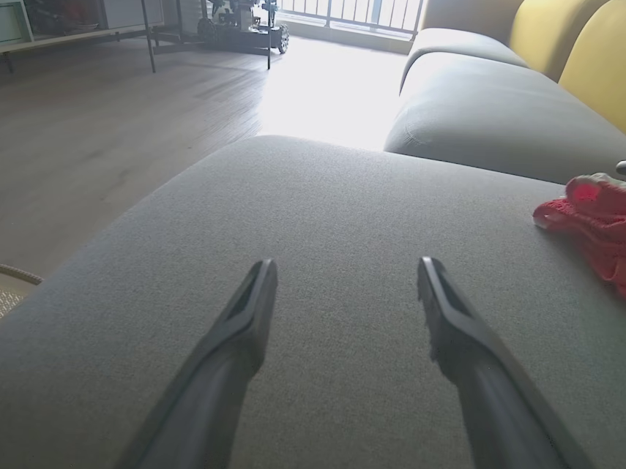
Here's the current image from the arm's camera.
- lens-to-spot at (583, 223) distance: 31.7 centimeters
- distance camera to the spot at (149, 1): 209.0 centimeters
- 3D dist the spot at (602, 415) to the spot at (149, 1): 267.6 centimeters
